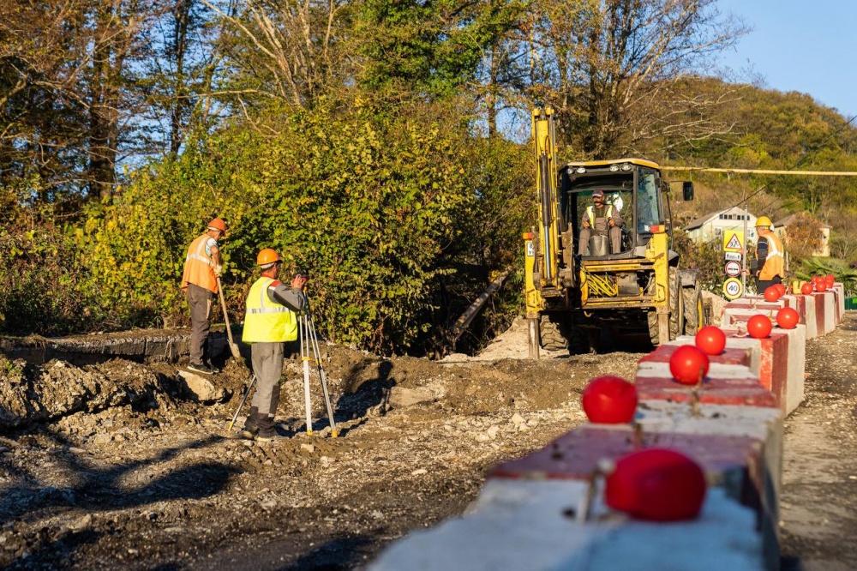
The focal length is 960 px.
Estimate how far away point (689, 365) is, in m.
4.668
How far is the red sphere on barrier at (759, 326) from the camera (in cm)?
788.7
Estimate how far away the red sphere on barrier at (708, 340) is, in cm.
599.2
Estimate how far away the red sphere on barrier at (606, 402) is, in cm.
363.7
